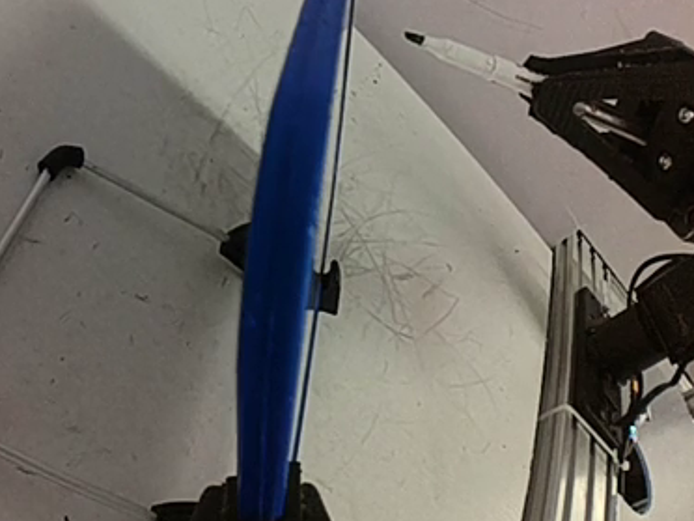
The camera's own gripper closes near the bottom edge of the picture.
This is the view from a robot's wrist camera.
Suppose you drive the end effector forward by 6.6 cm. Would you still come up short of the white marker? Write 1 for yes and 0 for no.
1
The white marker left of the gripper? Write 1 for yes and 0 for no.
0
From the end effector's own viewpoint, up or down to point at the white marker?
up
